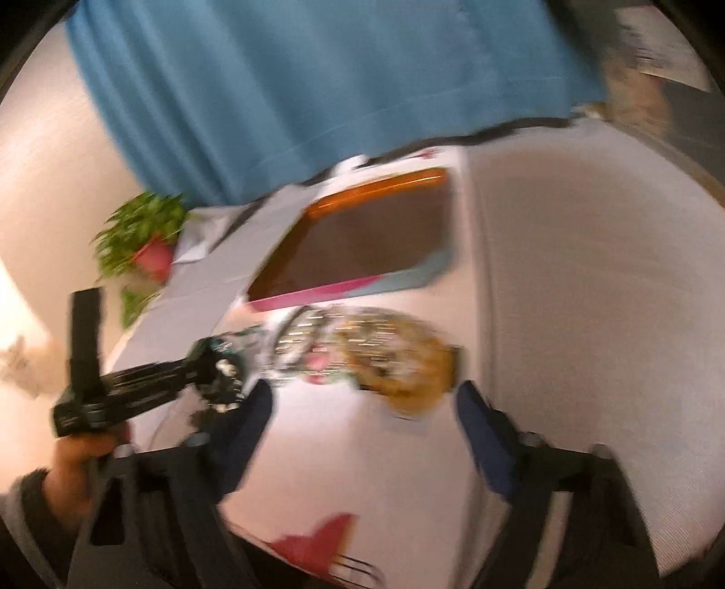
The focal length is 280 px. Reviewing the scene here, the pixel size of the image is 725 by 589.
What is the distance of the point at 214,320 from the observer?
0.35 metres

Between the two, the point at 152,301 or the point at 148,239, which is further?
the point at 152,301

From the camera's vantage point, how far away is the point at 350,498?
0.12m

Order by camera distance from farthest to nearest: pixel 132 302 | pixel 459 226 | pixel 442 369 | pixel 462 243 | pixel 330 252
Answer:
1. pixel 132 302
2. pixel 330 252
3. pixel 459 226
4. pixel 462 243
5. pixel 442 369

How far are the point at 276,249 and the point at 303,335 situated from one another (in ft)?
0.64

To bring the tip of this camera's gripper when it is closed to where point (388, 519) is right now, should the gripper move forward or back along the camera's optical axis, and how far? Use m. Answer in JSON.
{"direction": "back", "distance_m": 0.023}

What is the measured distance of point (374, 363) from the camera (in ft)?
0.60

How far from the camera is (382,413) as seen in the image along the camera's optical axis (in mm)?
155

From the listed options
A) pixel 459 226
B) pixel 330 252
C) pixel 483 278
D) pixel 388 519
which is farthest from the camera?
pixel 330 252

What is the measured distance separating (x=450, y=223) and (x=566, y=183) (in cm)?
15.6

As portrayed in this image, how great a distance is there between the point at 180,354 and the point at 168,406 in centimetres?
9.6

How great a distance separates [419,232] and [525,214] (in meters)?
0.11

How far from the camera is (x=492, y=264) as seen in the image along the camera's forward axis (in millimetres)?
200

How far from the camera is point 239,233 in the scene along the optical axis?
64.8 cm

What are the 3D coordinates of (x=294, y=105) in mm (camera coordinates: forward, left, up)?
(506, 157, 459)

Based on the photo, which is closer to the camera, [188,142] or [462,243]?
[462,243]

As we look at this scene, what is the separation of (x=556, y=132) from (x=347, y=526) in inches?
24.48

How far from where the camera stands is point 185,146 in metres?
0.58

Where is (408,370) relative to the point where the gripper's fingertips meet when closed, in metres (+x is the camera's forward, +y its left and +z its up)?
(0.039, -0.027, -0.003)

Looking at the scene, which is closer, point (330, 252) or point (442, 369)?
point (442, 369)

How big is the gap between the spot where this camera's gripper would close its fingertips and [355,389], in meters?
0.05

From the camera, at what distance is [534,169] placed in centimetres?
28.1

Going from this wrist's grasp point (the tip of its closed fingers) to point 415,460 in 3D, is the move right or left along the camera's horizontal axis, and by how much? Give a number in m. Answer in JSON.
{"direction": "right", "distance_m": 0.025}

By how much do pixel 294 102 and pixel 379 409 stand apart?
65.2cm

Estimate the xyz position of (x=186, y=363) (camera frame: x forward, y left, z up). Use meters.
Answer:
(0.208, 0.156, -0.050)

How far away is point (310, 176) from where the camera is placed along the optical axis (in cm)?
60.9

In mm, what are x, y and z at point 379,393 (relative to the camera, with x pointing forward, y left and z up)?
(165, -10, -53)
